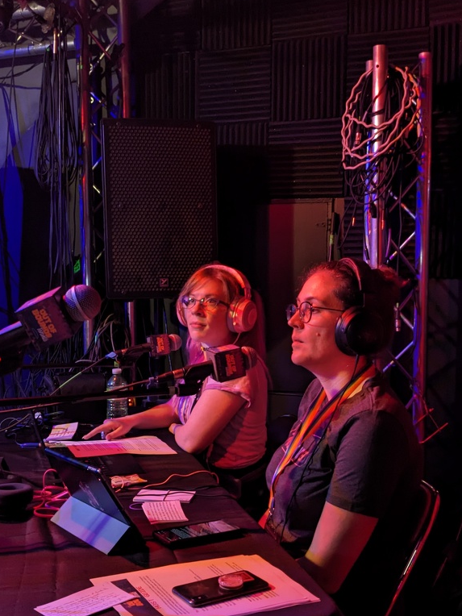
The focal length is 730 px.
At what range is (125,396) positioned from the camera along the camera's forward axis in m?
1.74

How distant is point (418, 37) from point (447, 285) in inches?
53.5

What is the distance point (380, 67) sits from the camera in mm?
3549

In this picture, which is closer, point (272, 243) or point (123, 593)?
point (123, 593)

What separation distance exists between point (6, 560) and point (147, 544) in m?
0.31

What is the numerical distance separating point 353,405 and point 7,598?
2.99 feet

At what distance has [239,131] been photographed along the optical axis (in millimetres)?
4448

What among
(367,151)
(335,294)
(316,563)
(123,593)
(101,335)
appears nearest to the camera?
(123,593)

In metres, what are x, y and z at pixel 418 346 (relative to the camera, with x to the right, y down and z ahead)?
(0.90, 0.19, 3.52)

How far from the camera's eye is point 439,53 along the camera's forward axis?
397 cm

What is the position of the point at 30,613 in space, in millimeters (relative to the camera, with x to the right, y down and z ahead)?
(-359, 546, 1278)

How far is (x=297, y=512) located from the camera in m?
1.86

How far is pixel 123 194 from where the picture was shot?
3.99 metres

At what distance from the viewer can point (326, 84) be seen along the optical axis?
424cm

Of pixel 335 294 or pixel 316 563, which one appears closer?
pixel 316 563

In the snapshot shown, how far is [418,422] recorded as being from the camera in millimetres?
3509

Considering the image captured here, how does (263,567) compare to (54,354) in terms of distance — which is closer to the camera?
(263,567)

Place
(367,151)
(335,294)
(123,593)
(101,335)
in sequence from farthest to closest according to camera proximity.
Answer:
(101,335) → (367,151) → (335,294) → (123,593)

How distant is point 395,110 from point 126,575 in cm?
284

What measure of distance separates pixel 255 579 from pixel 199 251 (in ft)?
9.22

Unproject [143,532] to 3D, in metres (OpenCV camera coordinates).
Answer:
(-0.21, 0.54, 1.72)

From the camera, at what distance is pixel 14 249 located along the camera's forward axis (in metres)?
5.02

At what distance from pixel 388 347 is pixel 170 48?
327 centimetres
